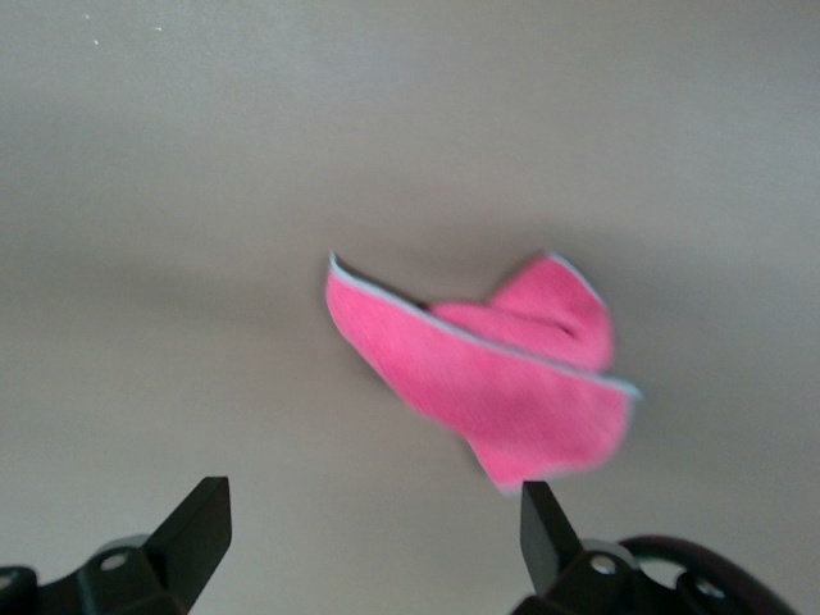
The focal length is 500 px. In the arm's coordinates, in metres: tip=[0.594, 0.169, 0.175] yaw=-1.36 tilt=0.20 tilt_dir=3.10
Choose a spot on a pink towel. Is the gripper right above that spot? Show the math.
Pink towel: pixel (502, 370)
Going straight down, the gripper lands at: (405, 330)
Error right in the image ~ 0.061 m
Error up in the image ~ -0.024 m
Image right, in the arm's axes = (cos(yaw), sin(yaw)) = (cos(-1.36), sin(-1.36)) = (0.209, -0.978)
Image up, in the arm's axes = (-sin(yaw), cos(yaw)) = (0.978, 0.209)
Move = error right * image right + error up * image up = 0.061 * (0.209, -0.978) + (-0.024) * (0.978, 0.209) = (-0.011, -0.065) m
Target = tip + move = (0.594, 0.169) + (-0.011, -0.065) = (0.583, 0.104) m
Distance to move = sqrt((-0.011)**2 + (-0.065)**2) = 0.066 m
Lined up (within 0.02 m)? 0.066 >= 0.02, so no
